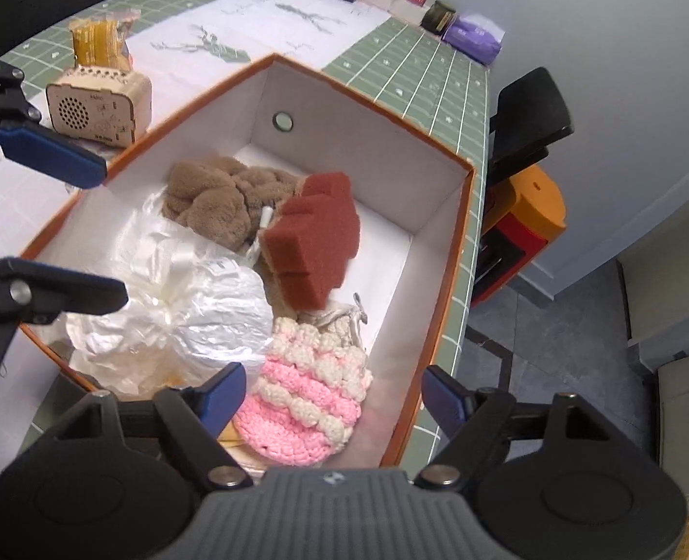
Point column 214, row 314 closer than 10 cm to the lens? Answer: No
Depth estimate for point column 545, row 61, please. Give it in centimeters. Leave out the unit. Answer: 80.9
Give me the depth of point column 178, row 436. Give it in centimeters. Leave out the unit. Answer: 6.7
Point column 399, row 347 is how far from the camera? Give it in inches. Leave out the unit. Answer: 9.9
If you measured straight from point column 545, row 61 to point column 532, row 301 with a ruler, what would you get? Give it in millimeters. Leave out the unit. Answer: 1096
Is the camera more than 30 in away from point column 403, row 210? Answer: No
